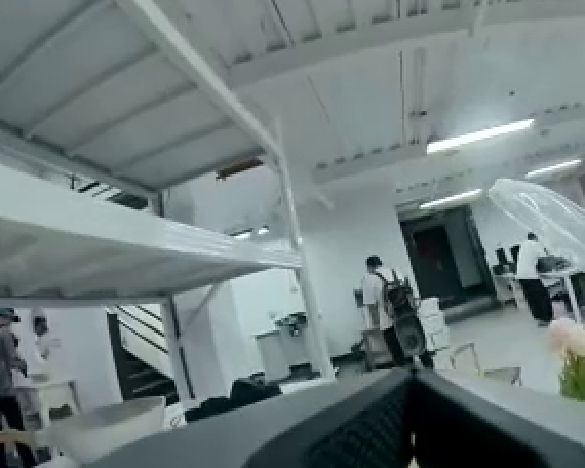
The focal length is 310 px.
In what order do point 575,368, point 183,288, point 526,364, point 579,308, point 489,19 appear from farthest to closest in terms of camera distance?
1. point 579,308
2. point 526,364
3. point 489,19
4. point 183,288
5. point 575,368

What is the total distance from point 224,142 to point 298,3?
45.78 inches

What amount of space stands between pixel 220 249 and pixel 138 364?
4.23 m

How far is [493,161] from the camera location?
3.91 m

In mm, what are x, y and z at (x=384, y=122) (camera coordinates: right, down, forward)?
(907, -1174, 2999)

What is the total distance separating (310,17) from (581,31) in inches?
92.57

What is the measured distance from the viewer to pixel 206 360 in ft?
4.03

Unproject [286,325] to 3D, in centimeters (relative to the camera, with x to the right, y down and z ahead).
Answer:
(-12.2, 131.8, 453.6)

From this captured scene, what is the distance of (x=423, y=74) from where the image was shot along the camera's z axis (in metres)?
2.29

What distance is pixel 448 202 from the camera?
425.9 centimetres

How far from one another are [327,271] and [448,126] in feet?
8.84

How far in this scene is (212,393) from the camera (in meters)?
1.20

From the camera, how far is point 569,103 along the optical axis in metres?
2.72

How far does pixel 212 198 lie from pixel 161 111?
0.67 meters

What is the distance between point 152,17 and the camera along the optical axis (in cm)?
54.4

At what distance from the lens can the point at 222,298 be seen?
1380 mm

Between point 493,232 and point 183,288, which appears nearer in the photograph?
point 183,288

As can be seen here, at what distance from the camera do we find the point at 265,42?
187.7 centimetres

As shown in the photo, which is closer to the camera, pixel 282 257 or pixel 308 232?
pixel 282 257

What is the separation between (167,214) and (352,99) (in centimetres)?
193.9

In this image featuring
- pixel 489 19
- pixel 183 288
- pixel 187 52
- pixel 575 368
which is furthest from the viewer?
pixel 489 19

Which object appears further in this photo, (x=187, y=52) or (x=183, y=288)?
(x=183, y=288)

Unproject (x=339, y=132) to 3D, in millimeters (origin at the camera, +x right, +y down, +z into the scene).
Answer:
(452, -1057, 3120)
